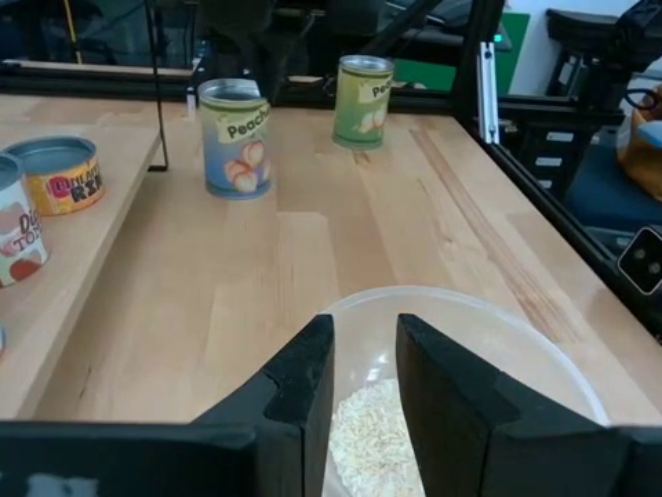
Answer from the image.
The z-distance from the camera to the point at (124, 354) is 27.2 centimetres.
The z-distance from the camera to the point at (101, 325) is 29.0 centimetres.
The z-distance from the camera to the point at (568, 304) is 35.8 centimetres.
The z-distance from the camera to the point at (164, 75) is 67.6 centimetres.
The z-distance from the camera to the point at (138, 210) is 40.8 centimetres.
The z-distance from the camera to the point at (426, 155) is 58.0 centimetres.
